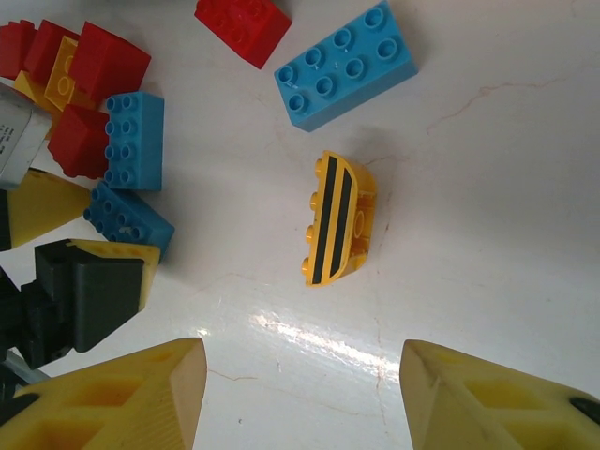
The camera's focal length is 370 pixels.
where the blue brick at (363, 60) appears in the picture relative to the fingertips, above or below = Above
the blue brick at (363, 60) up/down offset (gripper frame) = Up by 64 mm
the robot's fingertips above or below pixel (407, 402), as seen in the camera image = Above
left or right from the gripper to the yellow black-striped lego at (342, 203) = Right
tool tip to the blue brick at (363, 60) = 136 mm
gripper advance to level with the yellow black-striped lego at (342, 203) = 81 mm
